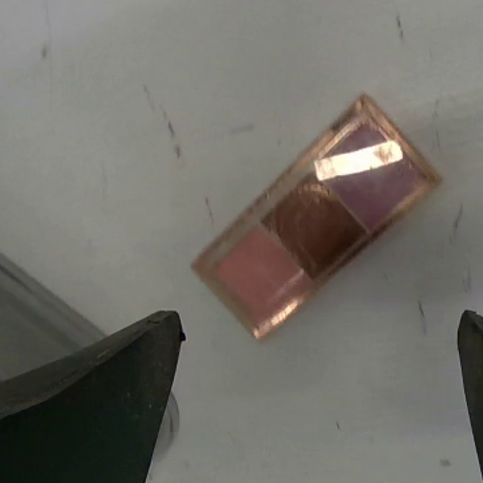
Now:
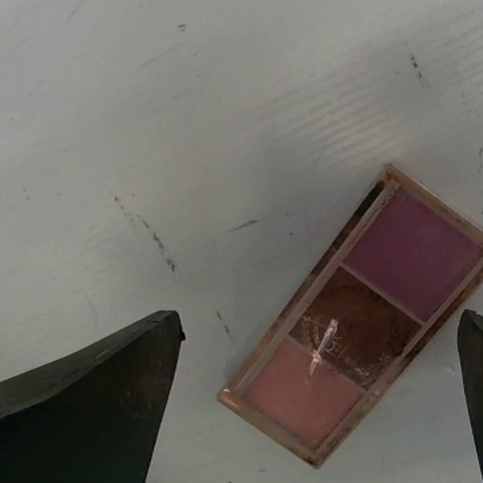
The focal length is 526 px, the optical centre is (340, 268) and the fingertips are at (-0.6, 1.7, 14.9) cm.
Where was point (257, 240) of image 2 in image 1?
[250, 140]
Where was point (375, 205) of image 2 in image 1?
[346, 125]
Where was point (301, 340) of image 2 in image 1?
[269, 227]
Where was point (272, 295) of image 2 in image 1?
[251, 188]
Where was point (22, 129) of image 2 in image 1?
[82, 18]
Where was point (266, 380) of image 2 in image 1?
[234, 259]
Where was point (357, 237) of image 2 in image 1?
[328, 148]
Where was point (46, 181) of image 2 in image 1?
[91, 64]
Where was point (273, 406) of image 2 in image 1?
[235, 283]
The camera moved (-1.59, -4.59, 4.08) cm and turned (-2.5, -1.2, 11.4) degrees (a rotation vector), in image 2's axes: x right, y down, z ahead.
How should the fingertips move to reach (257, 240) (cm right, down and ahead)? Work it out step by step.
In image 1: (250, 140)
Lens distortion: small
With the camera's turn undone = (250, 140) rotated by (2.5, 1.2, -11.4) degrees = (234, 136)
Parallax in y = 136 - 240 = -104 px
Pixels from centre = 136 - 268 = -132 px
Depth = (focal length * move down - pixels from centre * move ahead) / parallax = (526 * (-4.59) - (-132) * 4.08) / (-104) = (-2414.34 - (-538.56)) / (-104) = -1875.78 / (-104) = 18.0 cm
Right of the camera = (x - centre x) * depth / focal length = (257 - 340) * 18.0 / 526 = -2.8 cm
Down from the camera = (y - centre y) * depth / focal length = (240 - 268) * 18.0 / 526 = -1.0 cm
From the fingertips = (right, down, depth) - fingertips = (-2.8, -1.0, 18.0) - (-0.6, 1.7, 14.9) = (-2.2, -2.7, 3.1) cm
Is that point where the fingertips would close? no
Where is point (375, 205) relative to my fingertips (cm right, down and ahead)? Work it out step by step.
In image 1: (346, 125)
Lens distortion: small
With the camera's turn undone = (346, 125) rotated by (2.5, 1.2, -11.4) degrees = (326, 101)
Parallax in y = 101 - 205 = -104 px
Pixels from centre = 101 - 268 = -167 px
Depth = (focal length * move down - pixels from centre * move ahead) / parallax = (526 * (-4.59) - (-167) * 4.08) / (-104) = (-2414.34 - (-681.36)) / (-104) = -1732.98 / (-104) = 16.7 cm
Right of the camera = (x - centre x) * depth / focal length = (375 - 340) * 16.7 / 526 = 1.1 cm
Down from the camera = (y - centre y) * depth / focal length = (205 - 268) * 16.7 / 526 = -2.0 cm
From the fingertips = (right, down, depth) - fingertips = (1.1, -2.0, 16.7) - (-0.6, 1.7, 14.9) = (1.7, -3.7, 1.8) cm
Is that point where the fingertips would close? no
